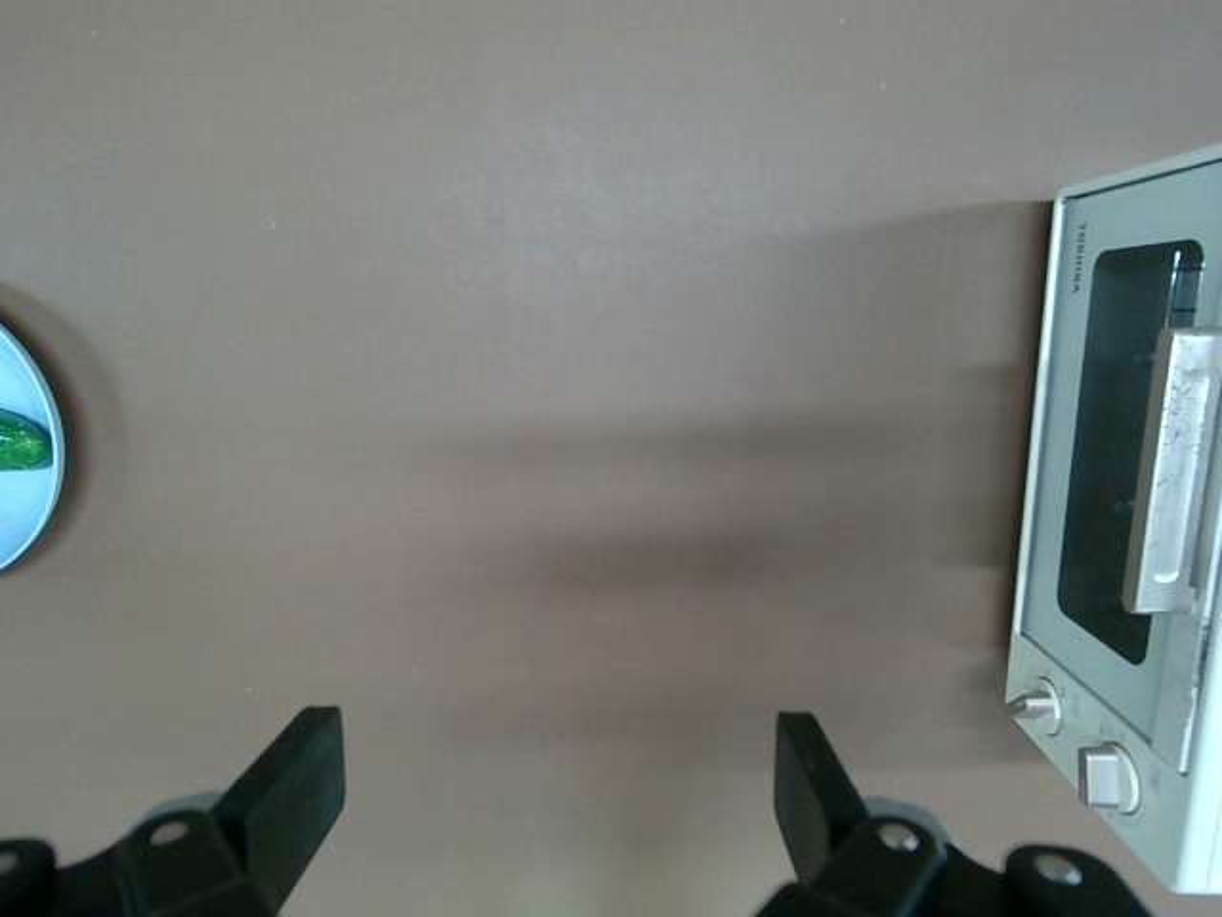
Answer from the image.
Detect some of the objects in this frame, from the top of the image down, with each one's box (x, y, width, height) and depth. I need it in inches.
toy toaster oven: [1006, 147, 216, 747]; 16.3 in
light blue plate: [0, 327, 65, 242]; 21.3 in
green cucumber: [0, 409, 52, 63]; 20.4 in

